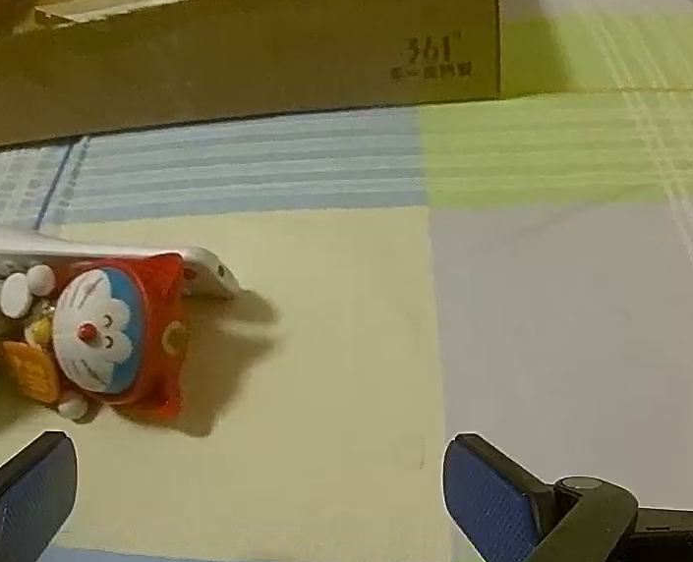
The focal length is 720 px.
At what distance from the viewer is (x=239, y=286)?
0.266 metres

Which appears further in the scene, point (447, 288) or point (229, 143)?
point (229, 143)

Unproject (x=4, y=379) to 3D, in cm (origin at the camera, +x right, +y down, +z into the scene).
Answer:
(-12.6, 3.7, 25.1)

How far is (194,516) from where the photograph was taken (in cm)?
20.9

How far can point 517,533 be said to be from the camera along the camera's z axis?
102mm

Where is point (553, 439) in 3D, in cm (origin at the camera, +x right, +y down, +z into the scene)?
(6.3, 4.8, 21.3)

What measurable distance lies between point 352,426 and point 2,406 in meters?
0.127

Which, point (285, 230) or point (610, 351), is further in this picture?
point (285, 230)

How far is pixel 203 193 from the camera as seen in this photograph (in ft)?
1.017

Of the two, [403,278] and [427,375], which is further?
[403,278]

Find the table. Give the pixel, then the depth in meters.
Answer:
(607, 278), 0.252 meters

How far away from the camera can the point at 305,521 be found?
0.674 feet

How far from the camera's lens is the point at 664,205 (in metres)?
0.272

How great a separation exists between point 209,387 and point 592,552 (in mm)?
179

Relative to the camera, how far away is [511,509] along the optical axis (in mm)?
104

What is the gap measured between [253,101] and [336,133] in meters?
0.043

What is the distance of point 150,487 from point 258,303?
0.079 metres

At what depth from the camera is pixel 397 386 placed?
233mm
